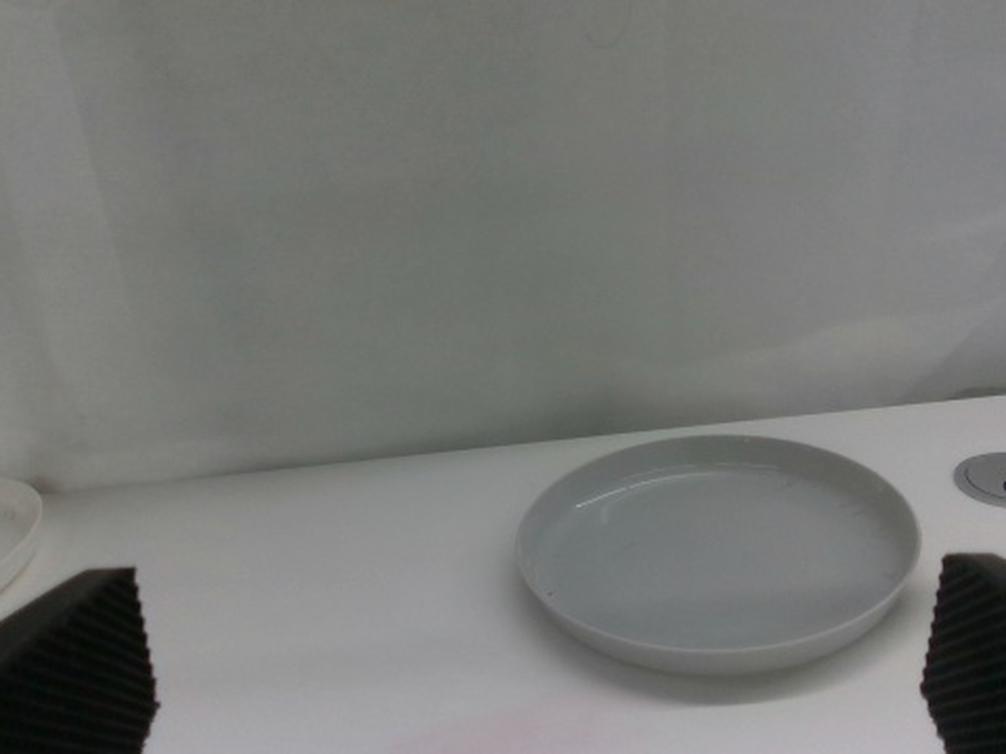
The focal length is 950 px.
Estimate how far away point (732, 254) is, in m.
0.580
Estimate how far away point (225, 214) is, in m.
0.565
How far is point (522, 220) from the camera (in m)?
0.568
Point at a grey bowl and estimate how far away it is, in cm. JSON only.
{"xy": [722, 549], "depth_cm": 46.2}
